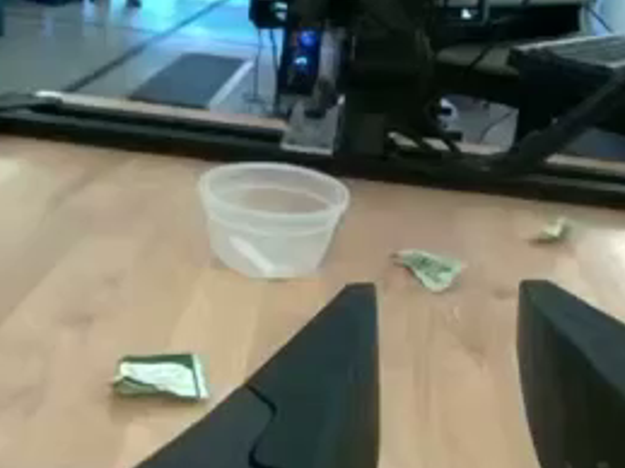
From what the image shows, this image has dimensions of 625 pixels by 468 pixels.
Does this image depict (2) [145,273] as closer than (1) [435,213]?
Yes

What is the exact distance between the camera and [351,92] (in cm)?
75.9

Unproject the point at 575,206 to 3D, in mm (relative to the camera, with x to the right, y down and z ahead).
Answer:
(263, -28, 761)

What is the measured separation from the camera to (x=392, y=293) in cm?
54.7

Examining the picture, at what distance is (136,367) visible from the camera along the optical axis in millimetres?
428

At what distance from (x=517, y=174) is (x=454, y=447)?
43.7cm

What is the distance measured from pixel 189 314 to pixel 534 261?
0.29 m

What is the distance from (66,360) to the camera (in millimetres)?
435

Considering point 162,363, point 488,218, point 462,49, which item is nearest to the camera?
point 162,363

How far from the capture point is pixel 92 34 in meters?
5.11

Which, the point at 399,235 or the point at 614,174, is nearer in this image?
the point at 399,235

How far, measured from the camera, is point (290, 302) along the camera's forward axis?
51.8cm

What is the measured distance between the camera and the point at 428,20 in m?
0.57

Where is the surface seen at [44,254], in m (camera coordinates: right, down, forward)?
(-0.181, 0.013, 0.549)

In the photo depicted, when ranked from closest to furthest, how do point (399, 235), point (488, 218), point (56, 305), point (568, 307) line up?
point (568, 307) < point (56, 305) < point (399, 235) < point (488, 218)

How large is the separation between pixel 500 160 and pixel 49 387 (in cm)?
51.1

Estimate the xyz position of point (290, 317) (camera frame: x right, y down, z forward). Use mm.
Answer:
(-12, 52, 501)

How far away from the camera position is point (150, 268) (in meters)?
0.55

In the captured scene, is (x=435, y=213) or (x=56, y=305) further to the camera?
(x=435, y=213)

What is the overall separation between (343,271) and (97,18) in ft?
16.98

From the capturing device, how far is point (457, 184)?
0.77 meters

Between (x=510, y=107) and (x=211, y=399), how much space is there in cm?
83.6

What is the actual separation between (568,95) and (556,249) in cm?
44.5
